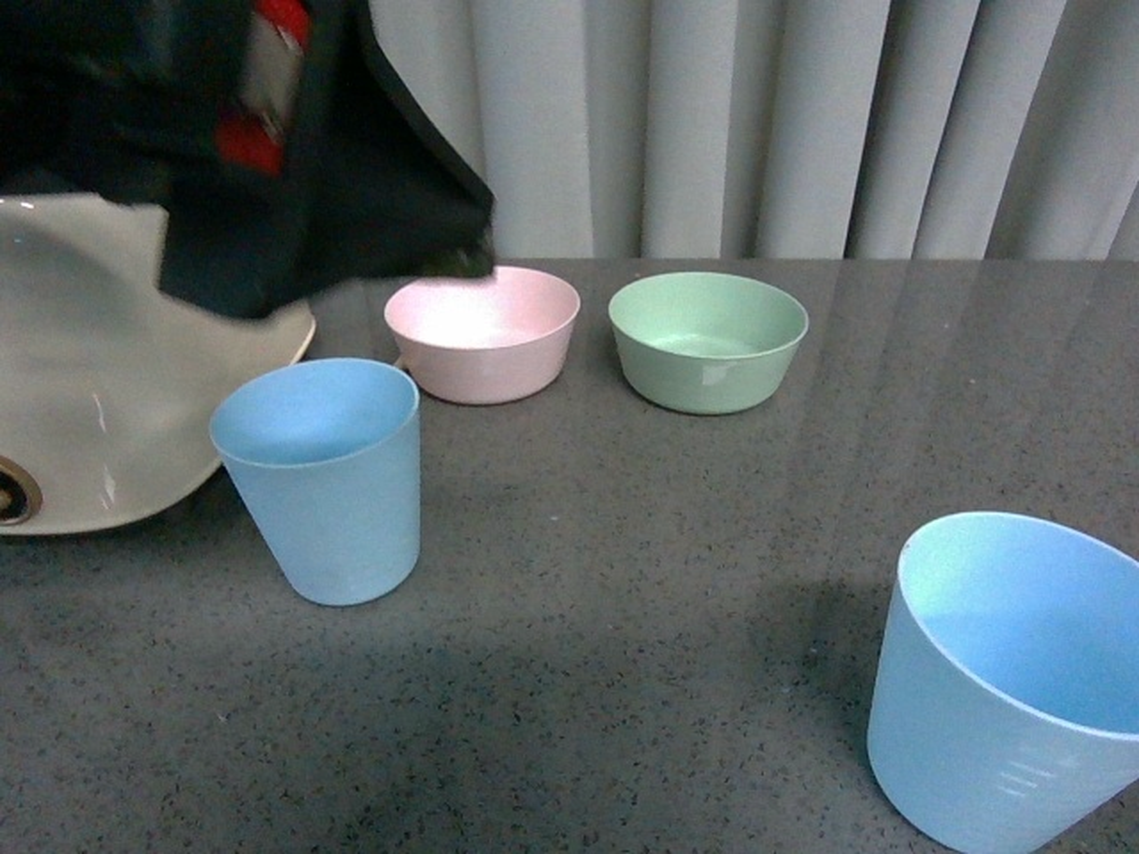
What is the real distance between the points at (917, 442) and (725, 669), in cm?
20.3
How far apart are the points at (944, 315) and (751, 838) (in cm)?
45.3
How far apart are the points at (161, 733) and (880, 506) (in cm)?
32.2
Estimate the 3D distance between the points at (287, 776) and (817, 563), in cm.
22.9
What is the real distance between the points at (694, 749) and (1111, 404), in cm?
36.5
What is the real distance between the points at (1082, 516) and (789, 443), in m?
0.142
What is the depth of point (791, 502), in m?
0.348
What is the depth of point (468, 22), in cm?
54.6
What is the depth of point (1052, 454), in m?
0.386
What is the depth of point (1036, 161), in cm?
58.0
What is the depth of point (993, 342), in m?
0.498
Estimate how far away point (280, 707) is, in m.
0.253
